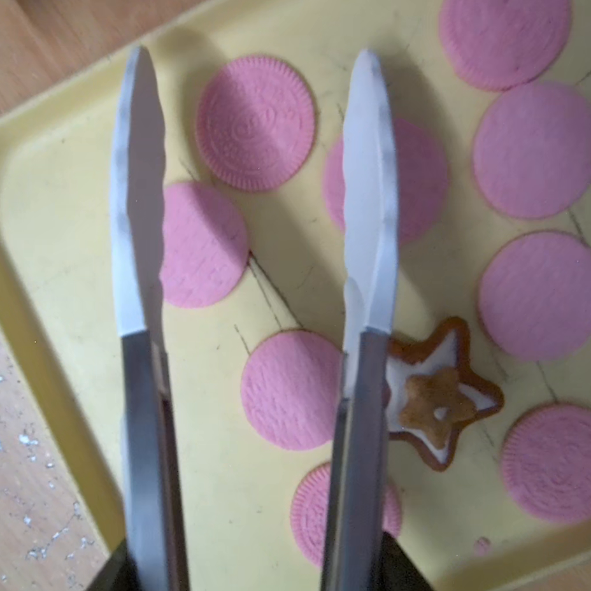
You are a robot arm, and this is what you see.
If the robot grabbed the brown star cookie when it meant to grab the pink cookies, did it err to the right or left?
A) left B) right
B

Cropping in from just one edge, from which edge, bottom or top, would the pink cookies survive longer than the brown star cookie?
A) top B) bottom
B

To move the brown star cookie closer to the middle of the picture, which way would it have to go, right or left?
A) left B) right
A

